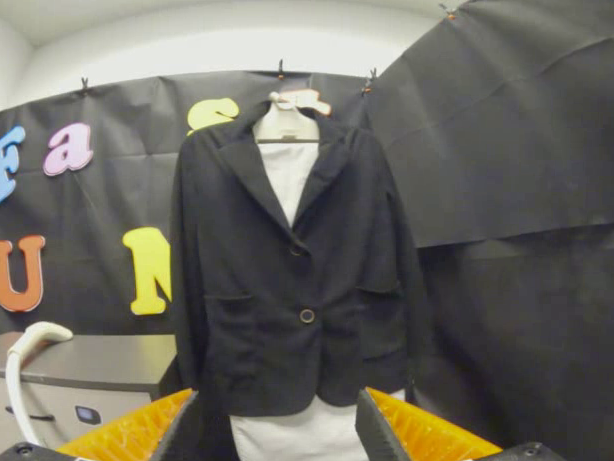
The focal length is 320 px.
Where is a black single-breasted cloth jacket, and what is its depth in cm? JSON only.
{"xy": [299, 297], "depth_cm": 54.0}
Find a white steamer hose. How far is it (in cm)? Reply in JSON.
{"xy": [41, 330], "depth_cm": 53.8}
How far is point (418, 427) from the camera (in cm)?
10.5
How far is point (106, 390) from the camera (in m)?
0.416
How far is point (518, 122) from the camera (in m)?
0.493
